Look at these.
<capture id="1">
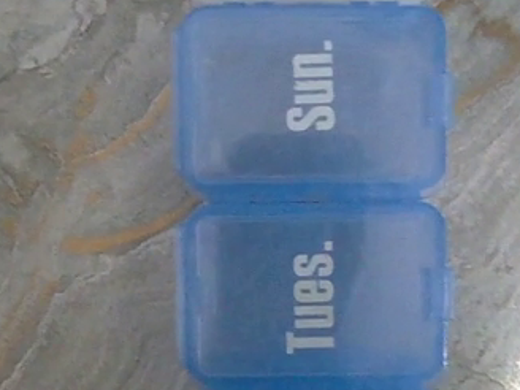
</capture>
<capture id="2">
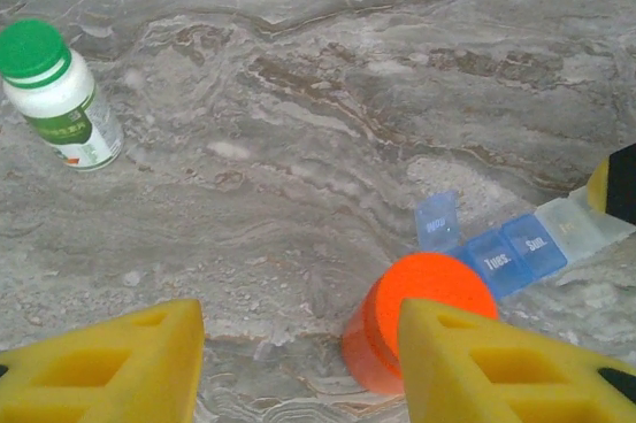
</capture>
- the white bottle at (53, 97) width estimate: 48 millimetres
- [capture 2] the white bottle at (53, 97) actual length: 112 millimetres
